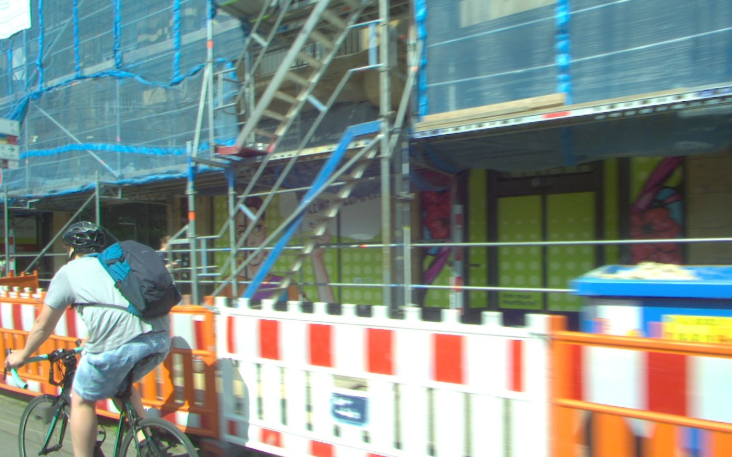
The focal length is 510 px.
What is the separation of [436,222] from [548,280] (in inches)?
74.5

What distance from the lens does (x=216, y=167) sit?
21.8 ft

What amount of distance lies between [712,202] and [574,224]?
180cm

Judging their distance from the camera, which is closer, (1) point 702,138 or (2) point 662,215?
(1) point 702,138

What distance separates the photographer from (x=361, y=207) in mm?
8854

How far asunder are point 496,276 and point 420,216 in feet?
4.98

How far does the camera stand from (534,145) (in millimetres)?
5426

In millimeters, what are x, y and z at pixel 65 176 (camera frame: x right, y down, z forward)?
(-5783, -967, 9554)

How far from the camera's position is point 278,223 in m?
9.77

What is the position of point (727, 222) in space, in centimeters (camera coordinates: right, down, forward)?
(426, -5, 616)

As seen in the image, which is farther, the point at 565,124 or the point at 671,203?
the point at 671,203

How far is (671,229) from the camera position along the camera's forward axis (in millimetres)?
6583

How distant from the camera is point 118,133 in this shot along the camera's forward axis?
8790mm

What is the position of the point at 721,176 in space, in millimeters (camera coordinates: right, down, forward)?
(4209, -586, 6214)

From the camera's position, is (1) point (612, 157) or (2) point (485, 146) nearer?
(1) point (612, 157)

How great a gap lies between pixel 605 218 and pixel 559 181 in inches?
32.7

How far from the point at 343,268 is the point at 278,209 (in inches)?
68.3

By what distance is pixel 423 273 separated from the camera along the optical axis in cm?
820

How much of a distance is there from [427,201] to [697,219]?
3.62m

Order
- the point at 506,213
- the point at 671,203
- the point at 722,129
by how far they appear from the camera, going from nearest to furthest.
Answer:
1. the point at 722,129
2. the point at 671,203
3. the point at 506,213

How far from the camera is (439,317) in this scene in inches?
316

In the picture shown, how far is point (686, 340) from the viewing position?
2.63 metres

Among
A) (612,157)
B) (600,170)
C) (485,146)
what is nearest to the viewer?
(612,157)
